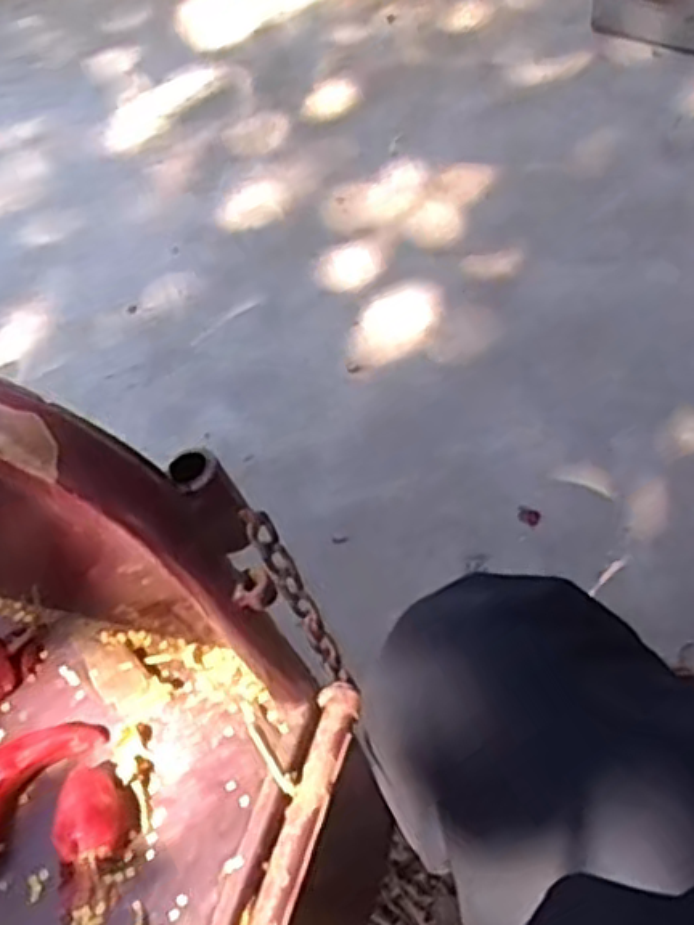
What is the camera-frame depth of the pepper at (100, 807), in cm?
40.2
